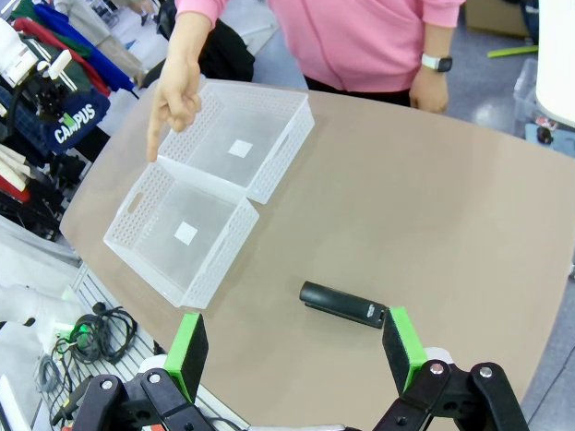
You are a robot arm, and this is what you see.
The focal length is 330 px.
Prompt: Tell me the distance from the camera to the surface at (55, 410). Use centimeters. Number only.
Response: 75.2

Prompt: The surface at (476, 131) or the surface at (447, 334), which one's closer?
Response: surface at (447, 334)

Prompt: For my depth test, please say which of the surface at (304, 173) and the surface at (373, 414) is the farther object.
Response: surface at (304, 173)

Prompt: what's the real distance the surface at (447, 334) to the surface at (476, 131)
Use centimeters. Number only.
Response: 33.5

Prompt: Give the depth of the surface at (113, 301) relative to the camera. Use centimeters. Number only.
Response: 85.3

